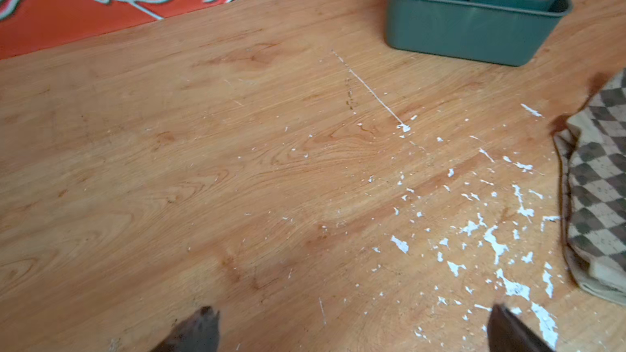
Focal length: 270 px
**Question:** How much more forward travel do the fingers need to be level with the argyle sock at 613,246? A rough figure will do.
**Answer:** Roughly 14 cm ahead of the tips.

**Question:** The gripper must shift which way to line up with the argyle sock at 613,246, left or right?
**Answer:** The answer is right.

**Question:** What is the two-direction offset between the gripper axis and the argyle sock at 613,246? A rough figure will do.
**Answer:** It's 26 cm right and 10 cm down.

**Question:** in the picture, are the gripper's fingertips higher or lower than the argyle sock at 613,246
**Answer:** In the picture, the gripper's fingertips appear lower than the argyle sock at 613,246.

